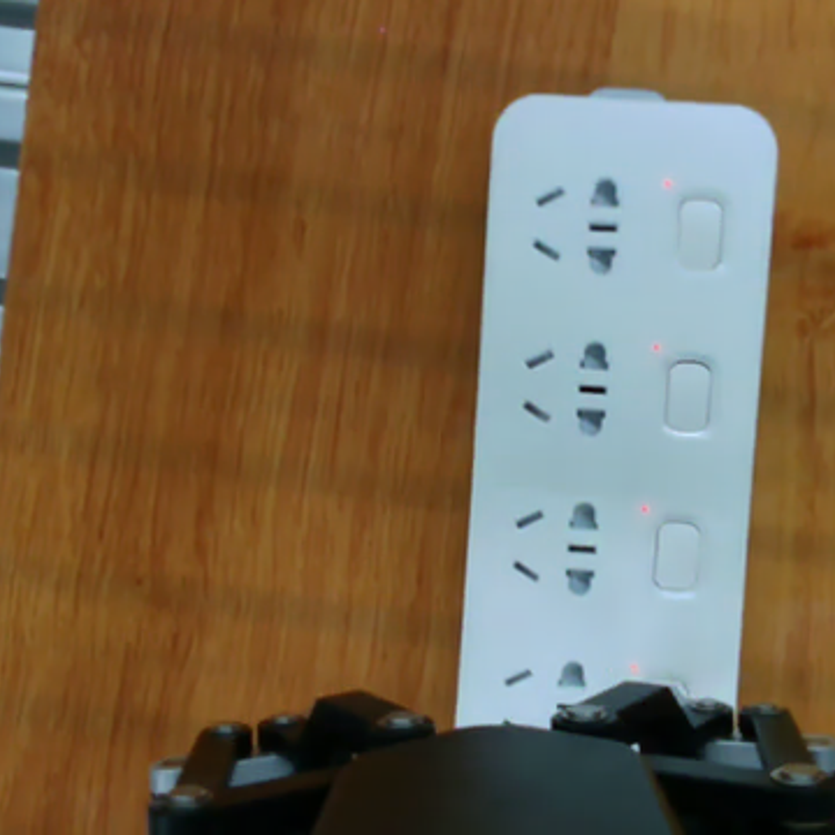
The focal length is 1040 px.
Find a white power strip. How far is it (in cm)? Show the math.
Pixel: (634, 175)
Edges: (479, 404), (754, 421)
Size in the image = √((754 − 479)² + (421 − 404)²) = 276 px
Physical size ≈ 7.2 cm
Distance from the camera = focal length × physical size ÷ size in the image = 1040 × 7.2 ÷ 276 = 27.1 cm
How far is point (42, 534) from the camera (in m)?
0.307
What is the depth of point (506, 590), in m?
0.276
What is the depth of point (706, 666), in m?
0.276
